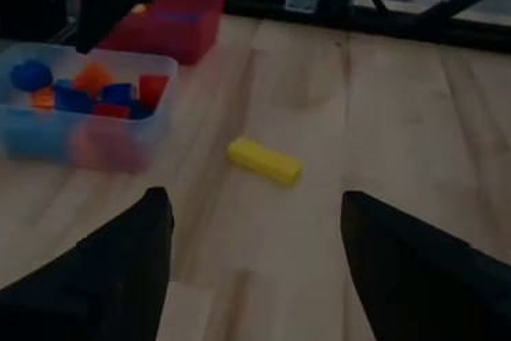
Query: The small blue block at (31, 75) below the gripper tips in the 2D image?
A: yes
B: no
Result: B
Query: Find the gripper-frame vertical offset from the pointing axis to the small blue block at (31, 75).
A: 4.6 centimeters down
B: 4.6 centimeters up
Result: A
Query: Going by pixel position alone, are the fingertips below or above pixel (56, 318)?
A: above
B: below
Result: A
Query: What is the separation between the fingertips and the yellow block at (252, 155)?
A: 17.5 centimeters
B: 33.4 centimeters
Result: B
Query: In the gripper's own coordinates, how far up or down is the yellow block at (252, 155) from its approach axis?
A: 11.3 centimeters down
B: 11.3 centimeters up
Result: A
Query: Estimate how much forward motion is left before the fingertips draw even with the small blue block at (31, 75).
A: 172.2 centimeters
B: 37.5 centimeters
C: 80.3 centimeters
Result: B
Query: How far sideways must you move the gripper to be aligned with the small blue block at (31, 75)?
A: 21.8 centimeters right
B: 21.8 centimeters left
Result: B
